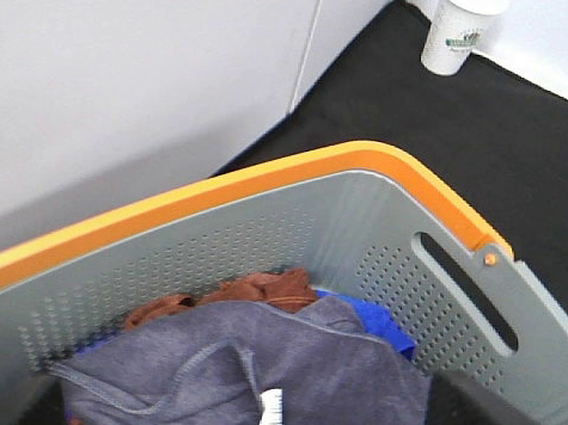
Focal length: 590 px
- Suppose the blue cloth located at 374,316 gets bumped leftward in the photo. Does that move it toward the centre?
- Yes
- Sliding the blue cloth located at 374,316 straight sideways out of the frame, which way is the shorter trip, right or left?
- Right
